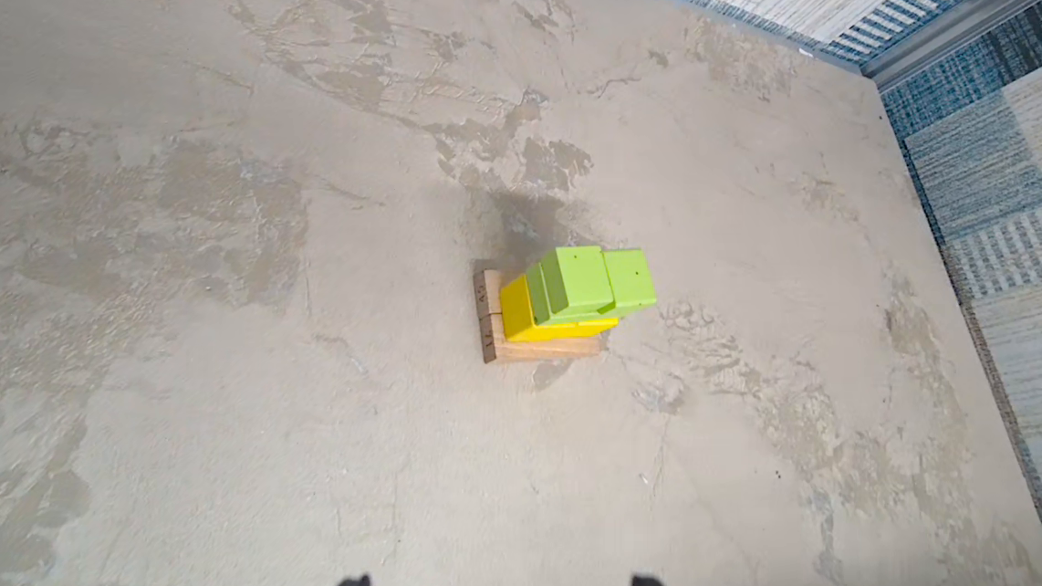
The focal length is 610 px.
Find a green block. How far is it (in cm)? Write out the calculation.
Position in the image: (576, 278)
Edges: (532, 291), (607, 274)
Span in the image = sqrt((607 - 532)^2 + (291 - 274)^2) = 77 px
Real span ≈ 4.1 cm
Depth = focal length * real span / span in the image = 610 * 4.1 / 77 = 32.5 cm
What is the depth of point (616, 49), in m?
0.529
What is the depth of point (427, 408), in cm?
33.0
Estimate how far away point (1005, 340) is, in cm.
65.9
